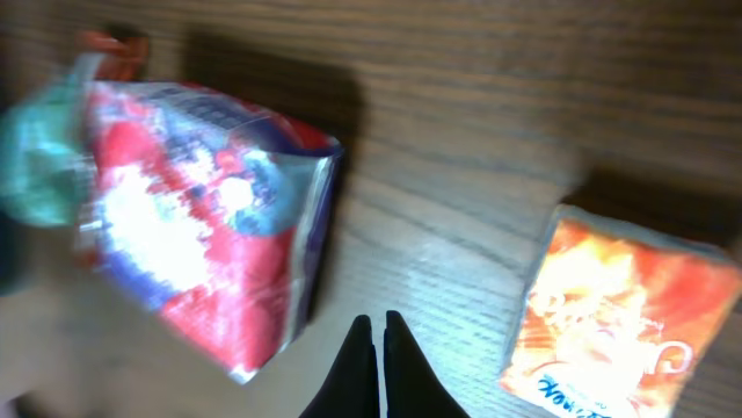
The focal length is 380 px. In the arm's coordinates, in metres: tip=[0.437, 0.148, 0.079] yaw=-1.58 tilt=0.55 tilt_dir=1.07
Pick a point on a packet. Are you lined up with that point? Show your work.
Packet: pixel (632, 296)
Going straight down, the gripper lands at: (462, 253)
Gap right in the picture ≈ 0.062 m
Gap up in the picture ≈ 0.004 m
Picture right, in the arm's axes = (cos(yaw), sin(yaw)) = (cos(-1.58), sin(-1.58)) = (-0.009, -1.000)
Picture up, in the arm's axes = (-sin(yaw), cos(yaw)) = (1.000, -0.009)
Move = gap right × picture right + gap up × picture up = 0.062 × (-0.009, -1.000) + 0.004 × (1.000, -0.009) = (0.003, -0.062) m
Target = tip + move = (0.437, 0.148) + (0.003, -0.062) = (0.440, 0.086) m
Distance to move = √(0.003² + (-0.062)²) = 0.062 m
Lined up (within 0.02 m)? 0.062 ≥ 0.02, so no
